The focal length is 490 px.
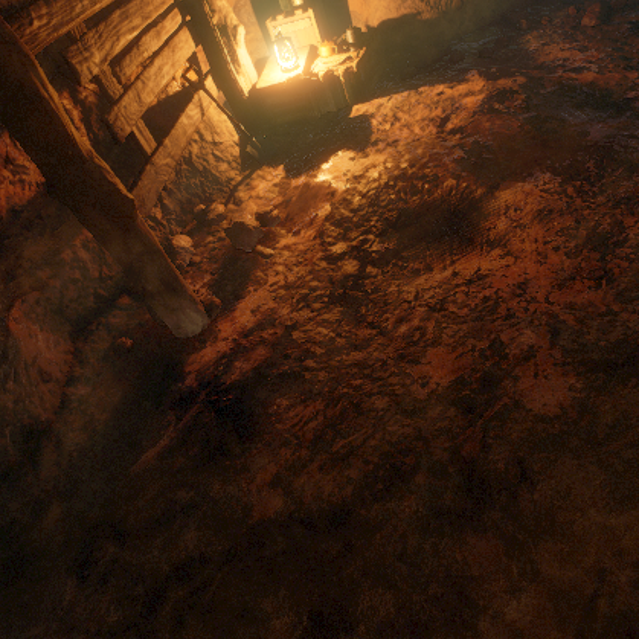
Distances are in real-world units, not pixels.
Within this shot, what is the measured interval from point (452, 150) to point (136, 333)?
3.29 meters

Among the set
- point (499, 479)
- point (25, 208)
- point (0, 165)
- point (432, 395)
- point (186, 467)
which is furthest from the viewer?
point (25, 208)

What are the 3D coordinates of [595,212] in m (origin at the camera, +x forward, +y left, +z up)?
(3.54, -2.08, 0.82)

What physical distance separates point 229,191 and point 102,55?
78.0 inches

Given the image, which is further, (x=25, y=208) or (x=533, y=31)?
(x=533, y=31)

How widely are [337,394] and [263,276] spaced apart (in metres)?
1.60

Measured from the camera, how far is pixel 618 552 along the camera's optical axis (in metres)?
2.22

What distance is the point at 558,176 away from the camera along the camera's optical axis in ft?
12.8

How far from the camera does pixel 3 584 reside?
3.16 m

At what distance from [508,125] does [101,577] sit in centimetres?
467

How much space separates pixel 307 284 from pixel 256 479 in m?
1.72

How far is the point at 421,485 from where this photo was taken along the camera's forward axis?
8.74ft

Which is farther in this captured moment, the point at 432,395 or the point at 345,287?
the point at 345,287

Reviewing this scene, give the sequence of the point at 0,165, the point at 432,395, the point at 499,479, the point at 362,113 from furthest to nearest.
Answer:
1. the point at 362,113
2. the point at 0,165
3. the point at 432,395
4. the point at 499,479

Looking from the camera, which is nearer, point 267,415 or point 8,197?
point 267,415

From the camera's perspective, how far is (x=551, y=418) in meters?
2.64

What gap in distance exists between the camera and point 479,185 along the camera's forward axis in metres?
4.04

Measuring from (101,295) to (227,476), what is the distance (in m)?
2.37

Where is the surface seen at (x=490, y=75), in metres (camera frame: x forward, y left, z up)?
(5.08, -1.91, 2.74)

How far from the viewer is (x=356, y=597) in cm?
239

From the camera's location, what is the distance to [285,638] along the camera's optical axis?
7.92 feet

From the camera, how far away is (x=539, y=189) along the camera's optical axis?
384 cm

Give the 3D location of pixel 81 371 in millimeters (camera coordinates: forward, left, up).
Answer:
(4197, 1964, -397)
